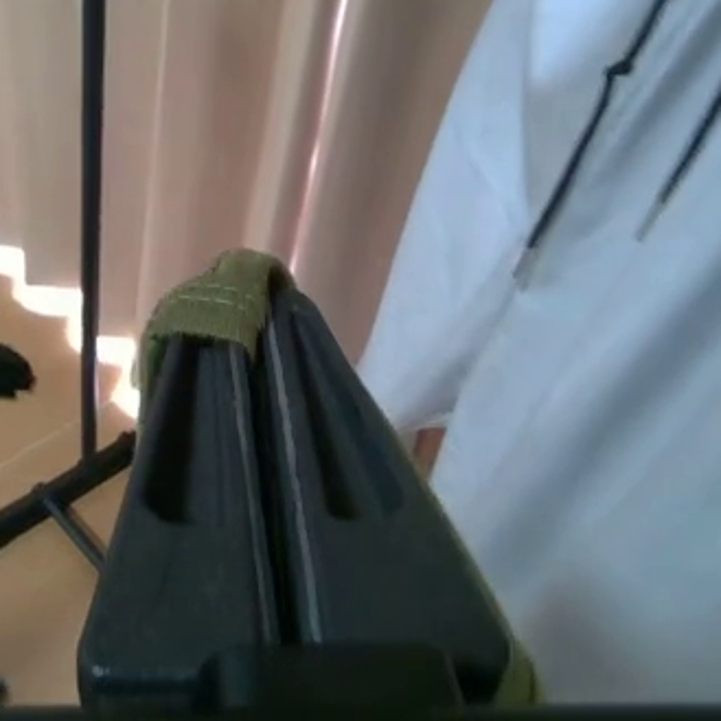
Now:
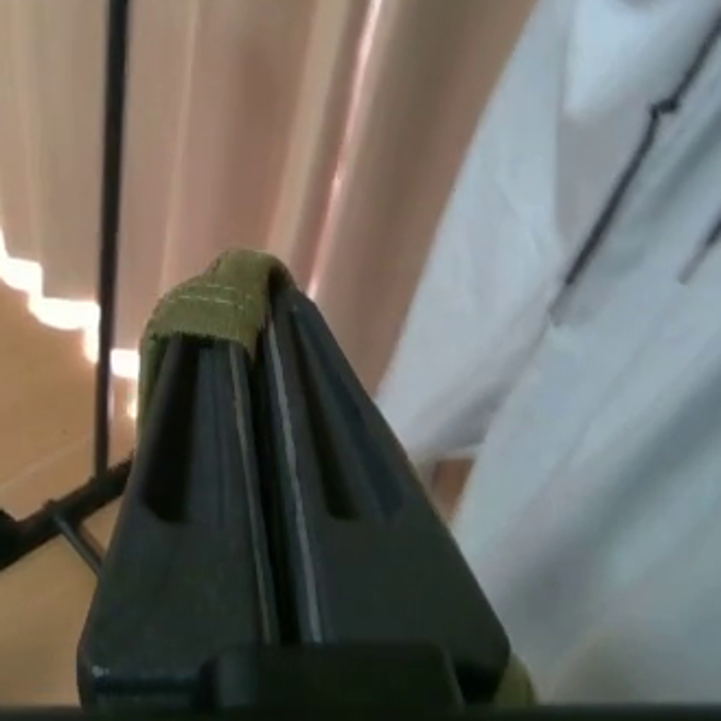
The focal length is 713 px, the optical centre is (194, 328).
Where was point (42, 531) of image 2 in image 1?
[31, 514]
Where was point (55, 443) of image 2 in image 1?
[43, 428]
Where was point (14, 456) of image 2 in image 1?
[1, 441]
